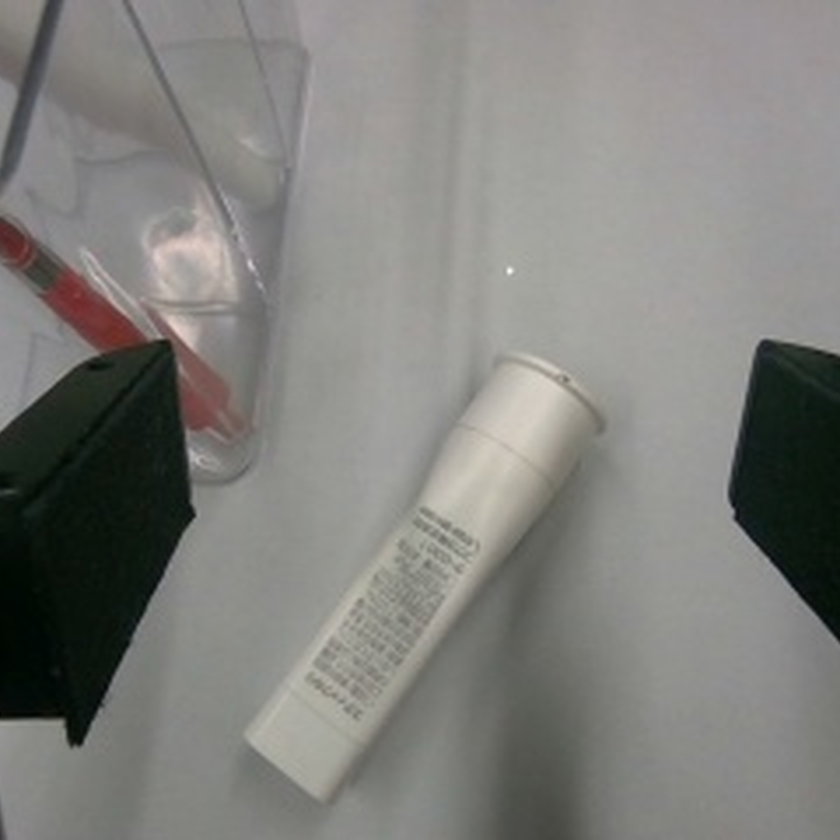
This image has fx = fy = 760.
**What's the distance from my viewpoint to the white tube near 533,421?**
around 14.5 centimetres

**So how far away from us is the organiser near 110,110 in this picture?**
around 9.7 centimetres

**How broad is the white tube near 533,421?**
around 1.8 centimetres

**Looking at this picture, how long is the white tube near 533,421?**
around 8.8 centimetres

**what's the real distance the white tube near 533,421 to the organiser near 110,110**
around 8.8 centimetres

